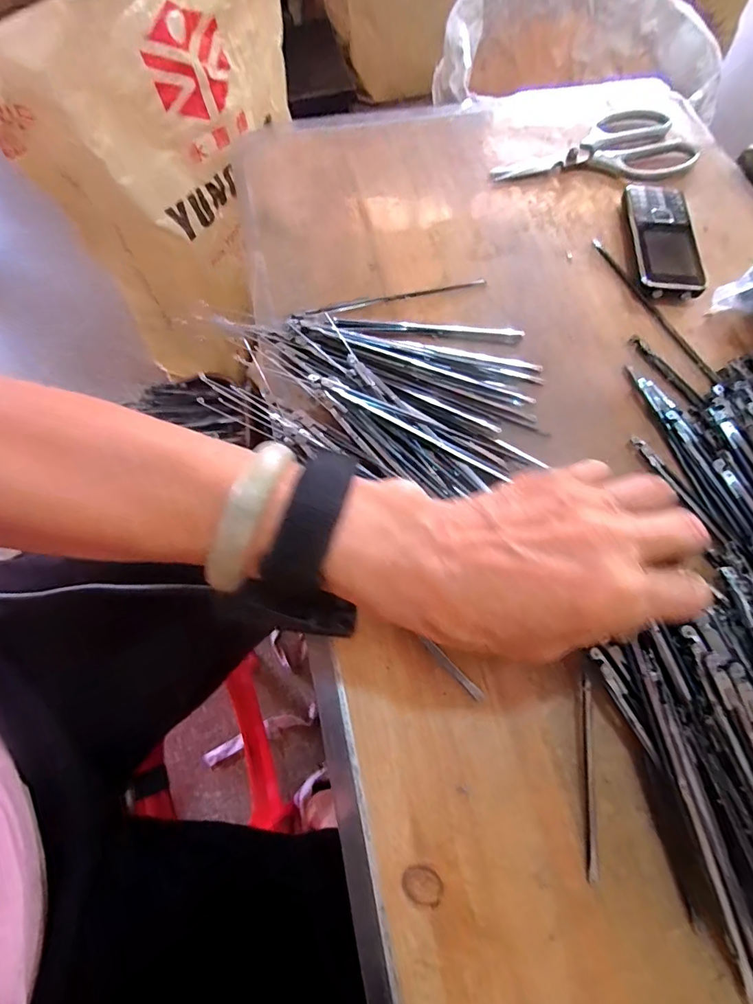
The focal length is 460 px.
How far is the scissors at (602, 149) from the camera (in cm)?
44.4
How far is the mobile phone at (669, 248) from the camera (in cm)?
39.9
